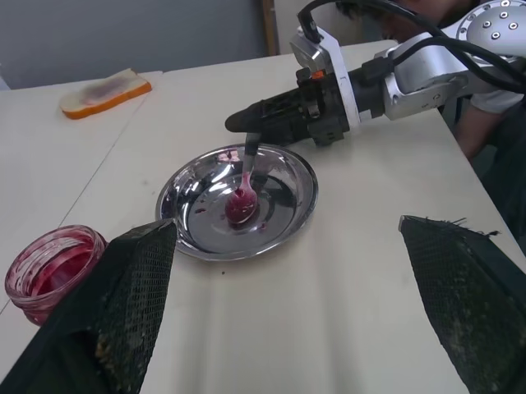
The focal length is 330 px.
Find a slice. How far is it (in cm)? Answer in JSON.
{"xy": [107, 93], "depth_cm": 54.1}
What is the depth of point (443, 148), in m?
0.32
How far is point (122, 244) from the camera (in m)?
0.07
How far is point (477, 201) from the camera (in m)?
0.27
